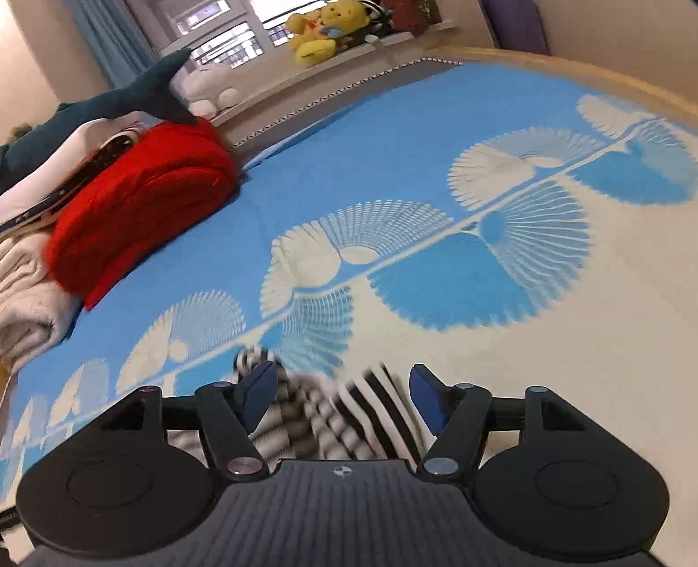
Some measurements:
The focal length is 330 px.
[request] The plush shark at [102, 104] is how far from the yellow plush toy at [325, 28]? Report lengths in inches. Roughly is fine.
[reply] 35 inches
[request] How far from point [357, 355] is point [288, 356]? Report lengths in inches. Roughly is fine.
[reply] 3 inches
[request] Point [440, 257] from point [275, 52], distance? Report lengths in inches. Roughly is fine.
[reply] 75 inches
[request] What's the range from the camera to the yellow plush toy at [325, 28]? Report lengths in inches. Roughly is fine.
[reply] 41 inches
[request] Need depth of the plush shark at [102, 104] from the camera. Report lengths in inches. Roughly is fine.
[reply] 26 inches
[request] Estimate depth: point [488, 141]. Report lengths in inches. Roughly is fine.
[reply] 19 inches
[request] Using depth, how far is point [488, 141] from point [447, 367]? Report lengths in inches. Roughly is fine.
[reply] 16 inches
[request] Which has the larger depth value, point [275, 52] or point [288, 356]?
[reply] point [275, 52]
